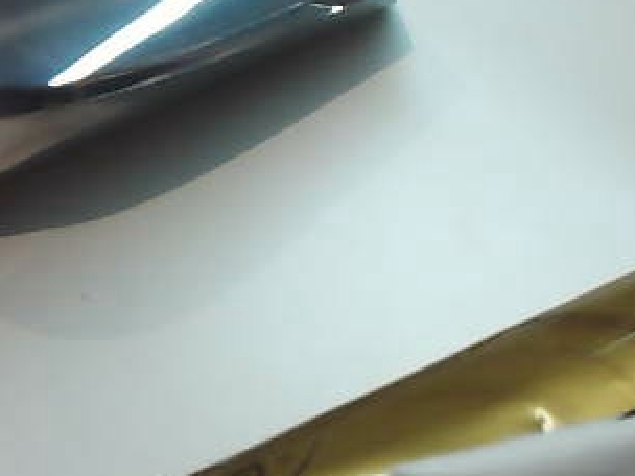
larger camera distance the point at (487, 349) or the point at (168, 447)	the point at (168, 447)
distance from camera to the point at (425, 299)	22.0 cm
depth reading for the point at (32, 57)	25.6 cm
sensor-to-point at (320, 38) distance	27.6 cm
the point at (308, 86) depth from viewpoint	26.6 cm
the point at (433, 74) camera range	26.5 cm
